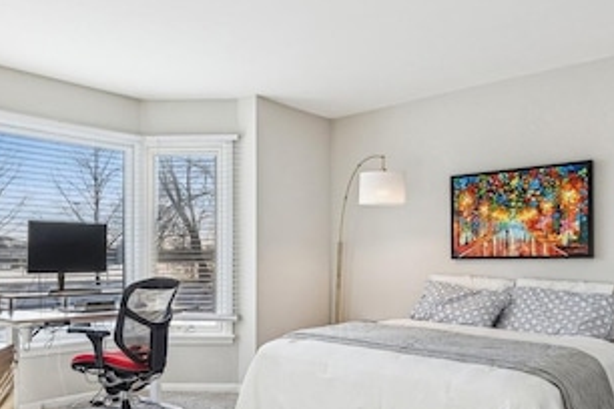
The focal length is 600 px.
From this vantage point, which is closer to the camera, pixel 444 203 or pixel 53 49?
pixel 53 49

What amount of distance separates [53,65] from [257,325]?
261 centimetres

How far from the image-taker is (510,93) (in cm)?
503

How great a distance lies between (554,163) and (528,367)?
90.1 inches

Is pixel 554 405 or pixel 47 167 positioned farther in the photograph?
pixel 47 167

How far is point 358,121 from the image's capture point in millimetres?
5945

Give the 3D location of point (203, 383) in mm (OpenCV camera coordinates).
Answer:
(-914, 1586, 5019)

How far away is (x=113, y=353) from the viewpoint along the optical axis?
373 cm

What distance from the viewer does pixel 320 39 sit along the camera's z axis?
13.3 feet

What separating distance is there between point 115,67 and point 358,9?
73.6 inches

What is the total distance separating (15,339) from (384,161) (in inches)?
138

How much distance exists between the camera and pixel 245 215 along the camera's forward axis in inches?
207

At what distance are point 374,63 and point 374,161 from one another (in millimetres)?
1380

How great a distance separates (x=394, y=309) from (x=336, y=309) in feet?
1.98

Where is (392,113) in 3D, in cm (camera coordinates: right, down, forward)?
(74, -79, 571)

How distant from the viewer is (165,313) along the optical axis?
12.1 ft

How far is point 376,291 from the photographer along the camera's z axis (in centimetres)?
560

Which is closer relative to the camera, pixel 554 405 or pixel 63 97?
pixel 554 405

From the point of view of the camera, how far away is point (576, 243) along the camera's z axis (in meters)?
4.55

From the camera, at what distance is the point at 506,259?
16.0 feet

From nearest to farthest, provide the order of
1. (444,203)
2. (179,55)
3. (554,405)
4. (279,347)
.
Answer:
(554,405) < (279,347) < (179,55) < (444,203)

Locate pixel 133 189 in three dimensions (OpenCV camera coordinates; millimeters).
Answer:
(-1531, -122, 5142)

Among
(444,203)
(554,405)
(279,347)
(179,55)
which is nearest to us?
(554,405)
